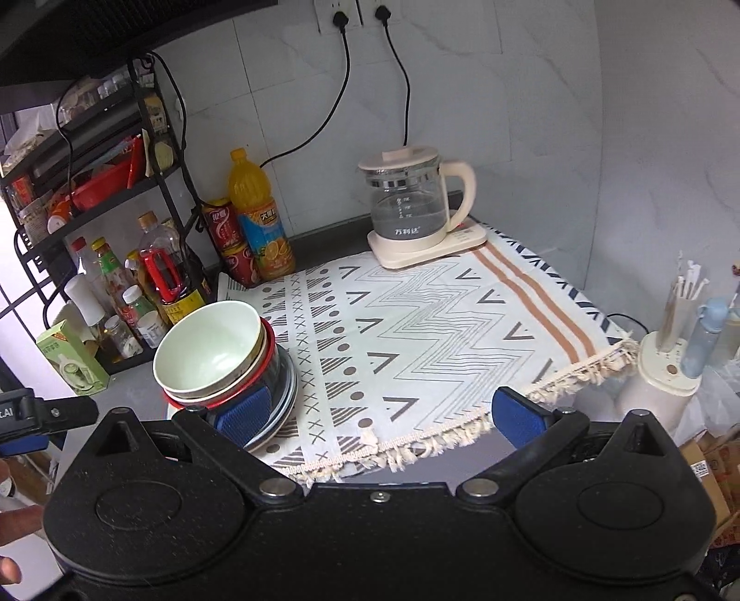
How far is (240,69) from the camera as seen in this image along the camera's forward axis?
0.499 metres

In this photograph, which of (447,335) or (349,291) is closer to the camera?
(447,335)

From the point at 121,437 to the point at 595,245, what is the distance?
1.292 metres

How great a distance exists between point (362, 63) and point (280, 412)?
638 mm

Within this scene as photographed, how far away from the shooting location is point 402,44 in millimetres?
555

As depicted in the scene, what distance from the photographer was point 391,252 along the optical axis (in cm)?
63.5

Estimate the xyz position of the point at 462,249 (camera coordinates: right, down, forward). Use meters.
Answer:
(0.158, -0.106, 0.640)

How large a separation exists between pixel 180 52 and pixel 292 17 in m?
0.225

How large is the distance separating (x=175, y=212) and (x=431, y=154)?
44.3 centimetres

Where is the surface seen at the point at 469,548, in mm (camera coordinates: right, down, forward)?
(14, 37, 42)

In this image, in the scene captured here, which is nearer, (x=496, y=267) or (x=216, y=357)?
(x=216, y=357)

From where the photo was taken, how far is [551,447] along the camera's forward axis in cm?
6.8

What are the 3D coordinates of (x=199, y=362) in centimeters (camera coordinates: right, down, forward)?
(-23.6, 7.5, 40.0)

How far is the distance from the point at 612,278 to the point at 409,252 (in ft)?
2.749

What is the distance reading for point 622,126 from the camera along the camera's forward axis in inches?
28.08

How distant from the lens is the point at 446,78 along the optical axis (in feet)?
2.037

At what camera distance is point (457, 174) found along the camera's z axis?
0.577 metres

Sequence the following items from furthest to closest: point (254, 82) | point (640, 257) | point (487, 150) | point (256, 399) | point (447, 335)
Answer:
point (640, 257) > point (487, 150) > point (254, 82) > point (447, 335) > point (256, 399)

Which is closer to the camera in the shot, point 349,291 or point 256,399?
point 256,399

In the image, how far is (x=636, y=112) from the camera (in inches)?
25.10

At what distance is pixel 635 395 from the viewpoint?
64.3cm

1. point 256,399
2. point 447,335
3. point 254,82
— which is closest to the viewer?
point 256,399

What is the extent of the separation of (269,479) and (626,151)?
1.120 meters
